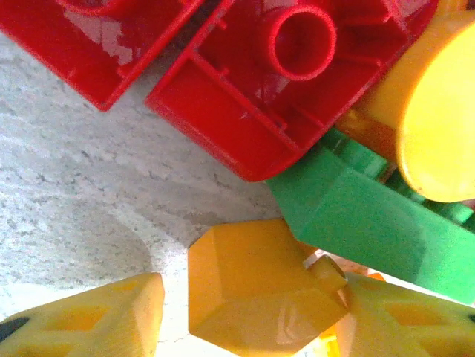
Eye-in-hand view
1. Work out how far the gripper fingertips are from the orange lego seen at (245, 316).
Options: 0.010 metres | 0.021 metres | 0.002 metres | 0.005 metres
0.021 metres
